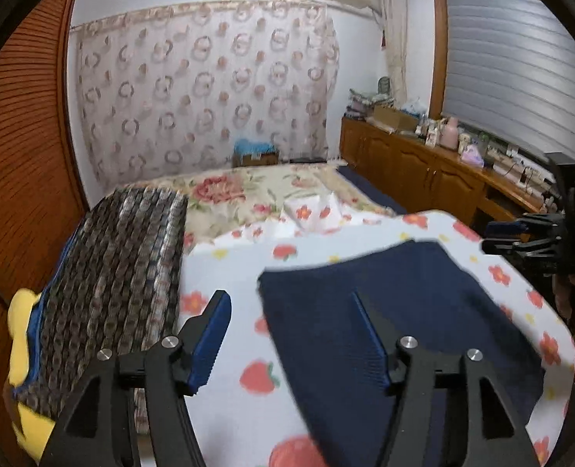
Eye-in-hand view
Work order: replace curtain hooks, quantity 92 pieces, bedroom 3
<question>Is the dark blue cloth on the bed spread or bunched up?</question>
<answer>Spread</answer>
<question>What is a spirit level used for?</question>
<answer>It is used to check whether a surface is perfectly horizontal or vertical.</answer>
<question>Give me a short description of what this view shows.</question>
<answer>This is a bedroom with a large bed that has a pale cover with reddish patterns and a dark blue cloth lying on it. A patterned curtain hangs on the far wall, and a long wooden cabinet with assorted items on top stands to the right. Black gripper parts are visible at the edges of the view.</answer>
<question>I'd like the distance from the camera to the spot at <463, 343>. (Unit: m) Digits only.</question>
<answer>0.191</answer>
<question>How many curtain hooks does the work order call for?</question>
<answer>92 pieces</answer>
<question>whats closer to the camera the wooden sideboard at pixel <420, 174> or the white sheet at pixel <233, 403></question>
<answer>white sheet</answer>
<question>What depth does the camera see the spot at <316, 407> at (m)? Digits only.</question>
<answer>0.151</answer>
